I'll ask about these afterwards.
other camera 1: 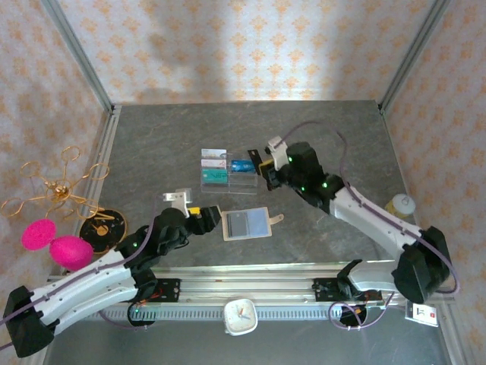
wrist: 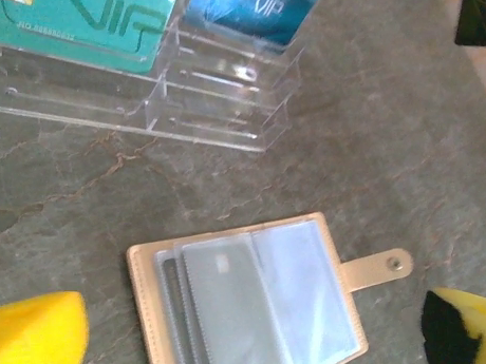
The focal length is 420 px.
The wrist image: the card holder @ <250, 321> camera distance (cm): 25
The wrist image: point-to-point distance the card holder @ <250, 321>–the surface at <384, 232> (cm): 18
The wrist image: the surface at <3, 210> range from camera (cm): 21
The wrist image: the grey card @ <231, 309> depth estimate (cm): 25
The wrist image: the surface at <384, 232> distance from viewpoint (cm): 37
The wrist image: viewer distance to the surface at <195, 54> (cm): 28
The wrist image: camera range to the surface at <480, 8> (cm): 19
